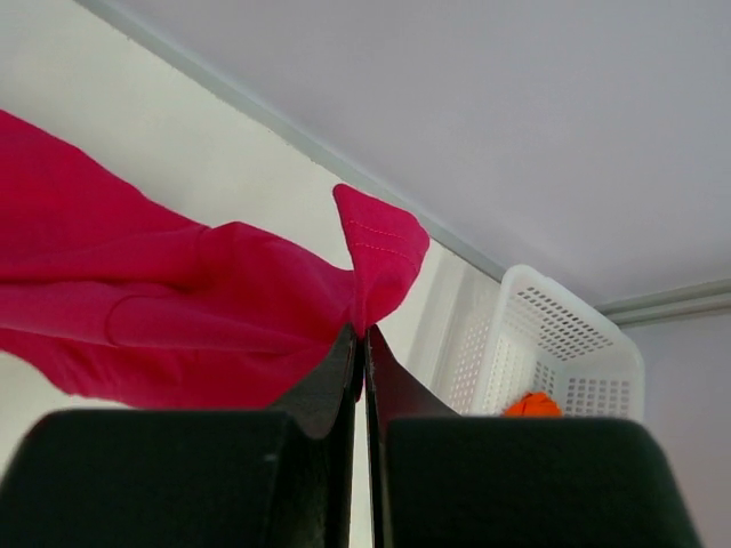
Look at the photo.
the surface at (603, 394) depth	59.2 cm.
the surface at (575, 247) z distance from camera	56.7 cm.
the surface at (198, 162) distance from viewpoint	46.7 cm.
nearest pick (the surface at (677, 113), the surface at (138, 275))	The surface at (138, 275).
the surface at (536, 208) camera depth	53.1 cm.
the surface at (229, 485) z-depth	3.0 cm.
